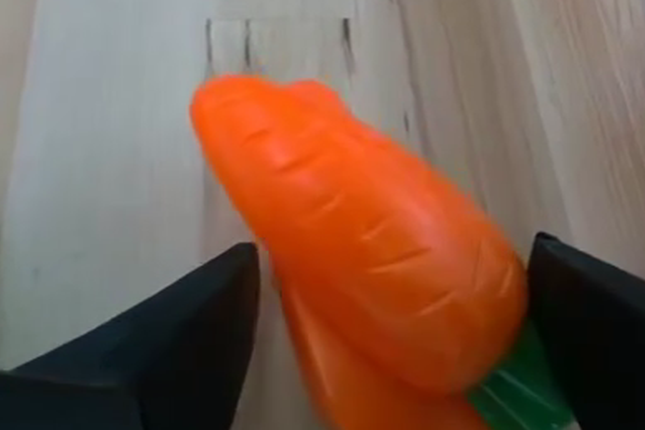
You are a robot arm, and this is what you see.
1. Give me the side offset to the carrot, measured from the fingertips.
0.005 metres left
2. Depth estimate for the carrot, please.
0.086 metres
